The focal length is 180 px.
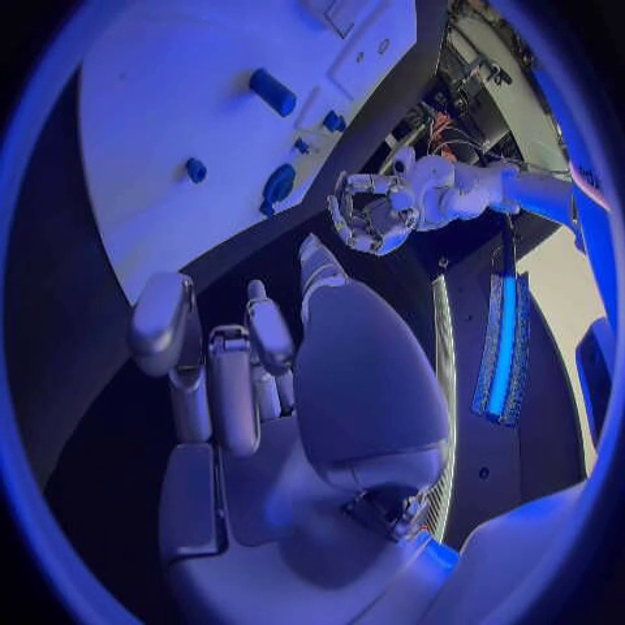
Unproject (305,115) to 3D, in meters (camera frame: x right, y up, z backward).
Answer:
(-0.003, 0.192, -0.162)

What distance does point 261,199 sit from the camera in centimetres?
25.3

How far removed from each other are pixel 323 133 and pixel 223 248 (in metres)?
0.229

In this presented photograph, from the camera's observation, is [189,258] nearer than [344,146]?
Yes

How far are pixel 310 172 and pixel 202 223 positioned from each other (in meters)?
0.241

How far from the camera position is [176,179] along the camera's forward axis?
0.103m

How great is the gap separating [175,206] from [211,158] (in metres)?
0.048

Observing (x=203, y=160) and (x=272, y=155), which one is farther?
(x=272, y=155)

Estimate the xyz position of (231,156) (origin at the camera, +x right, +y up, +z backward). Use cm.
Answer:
(-7.5, 12.3, -13.8)

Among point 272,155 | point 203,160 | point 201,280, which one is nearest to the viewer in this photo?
point 203,160

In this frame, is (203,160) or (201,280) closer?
(203,160)

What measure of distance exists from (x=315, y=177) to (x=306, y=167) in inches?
3.72

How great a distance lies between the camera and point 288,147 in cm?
19.8

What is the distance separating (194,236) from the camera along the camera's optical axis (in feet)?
0.588

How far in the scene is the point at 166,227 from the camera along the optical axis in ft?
0.421

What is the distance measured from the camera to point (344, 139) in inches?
12.17

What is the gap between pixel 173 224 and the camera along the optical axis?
0.446ft

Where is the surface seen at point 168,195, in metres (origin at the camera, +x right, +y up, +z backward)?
(-0.117, 0.079, -0.108)

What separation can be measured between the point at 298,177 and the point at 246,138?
7.12 inches

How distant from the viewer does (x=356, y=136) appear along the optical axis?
33.2 centimetres

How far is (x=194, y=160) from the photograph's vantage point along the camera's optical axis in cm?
9.9

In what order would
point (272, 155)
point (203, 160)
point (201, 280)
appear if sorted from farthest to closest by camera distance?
1. point (201, 280)
2. point (272, 155)
3. point (203, 160)

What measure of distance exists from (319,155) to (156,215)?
29.2 centimetres
